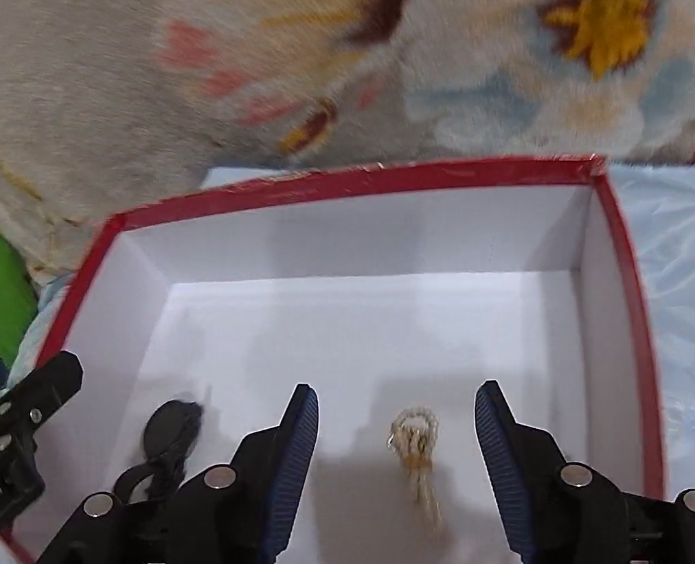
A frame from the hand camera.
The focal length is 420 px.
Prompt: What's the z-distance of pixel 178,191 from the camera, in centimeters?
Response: It's 34.0 cm away.

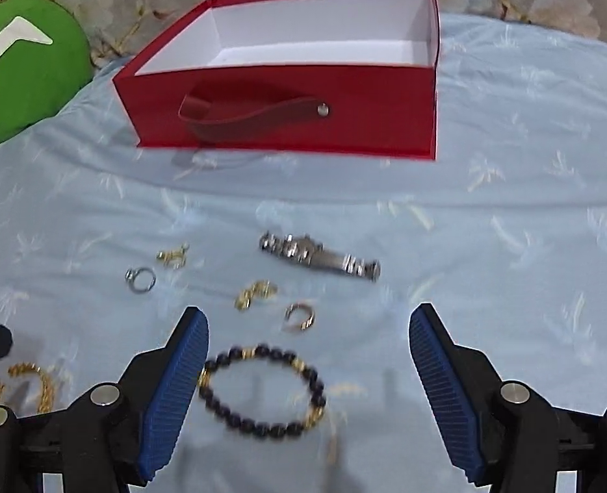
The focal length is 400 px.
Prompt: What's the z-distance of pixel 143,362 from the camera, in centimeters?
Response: It's 8.9 cm away.

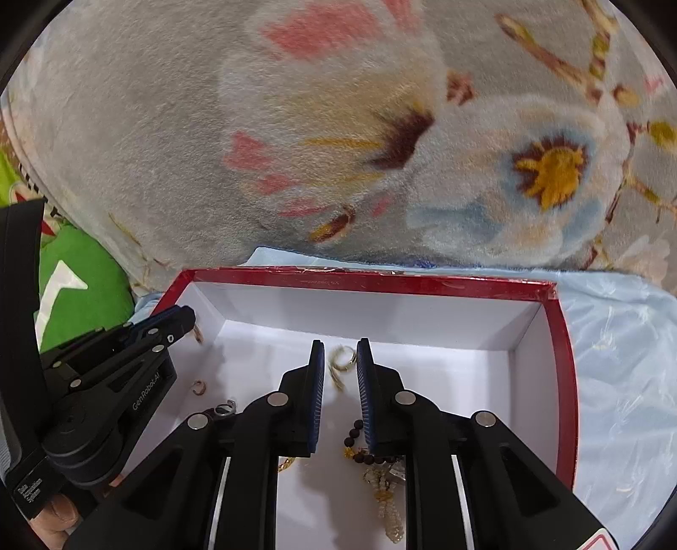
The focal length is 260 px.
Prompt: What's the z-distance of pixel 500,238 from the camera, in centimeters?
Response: It's 20.1 cm away.

